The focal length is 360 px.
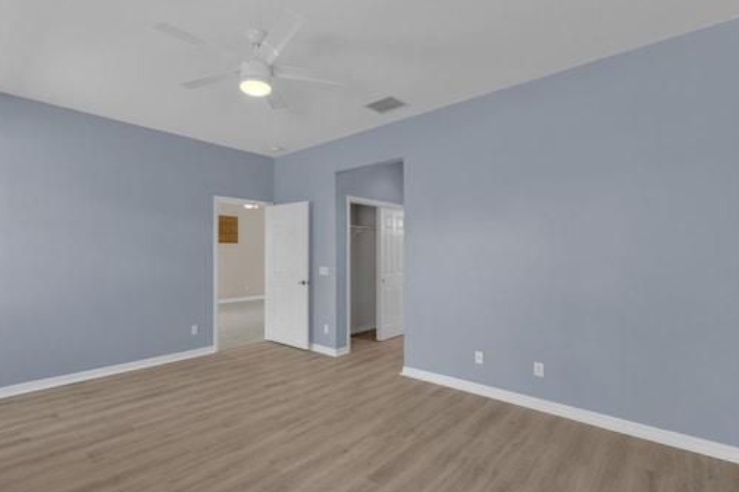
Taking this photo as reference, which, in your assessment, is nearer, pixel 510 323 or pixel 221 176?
pixel 510 323

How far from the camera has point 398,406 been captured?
3.38m

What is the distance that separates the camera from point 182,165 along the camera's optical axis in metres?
4.67

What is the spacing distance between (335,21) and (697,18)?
2432 mm

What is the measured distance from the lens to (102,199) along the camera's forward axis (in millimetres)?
3917

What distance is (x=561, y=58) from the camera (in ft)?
10.3

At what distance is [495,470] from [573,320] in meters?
1.46

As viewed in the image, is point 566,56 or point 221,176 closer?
point 566,56

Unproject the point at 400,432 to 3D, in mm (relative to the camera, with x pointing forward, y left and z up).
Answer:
(2878, -225, -1472)

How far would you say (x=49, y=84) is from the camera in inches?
122

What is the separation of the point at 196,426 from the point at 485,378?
8.86 feet

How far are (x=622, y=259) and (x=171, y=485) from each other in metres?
3.58

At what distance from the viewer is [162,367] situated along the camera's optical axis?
13.9ft

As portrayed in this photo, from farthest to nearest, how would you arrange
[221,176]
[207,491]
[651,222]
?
[221,176]
[651,222]
[207,491]

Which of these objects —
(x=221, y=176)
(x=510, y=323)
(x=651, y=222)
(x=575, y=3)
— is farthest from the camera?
(x=221, y=176)

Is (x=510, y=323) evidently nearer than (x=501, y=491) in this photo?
No

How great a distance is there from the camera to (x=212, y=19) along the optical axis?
2348 mm

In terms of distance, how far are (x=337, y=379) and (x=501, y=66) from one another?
3.45 metres

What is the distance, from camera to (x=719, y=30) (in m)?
2.79

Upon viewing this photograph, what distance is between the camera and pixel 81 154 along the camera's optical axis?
3758mm

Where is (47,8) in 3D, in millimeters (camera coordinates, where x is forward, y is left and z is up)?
(2152, 2084, 1539)

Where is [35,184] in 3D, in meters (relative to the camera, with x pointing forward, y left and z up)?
(3.42, 3.48, 0.64)

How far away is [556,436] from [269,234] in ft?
14.5
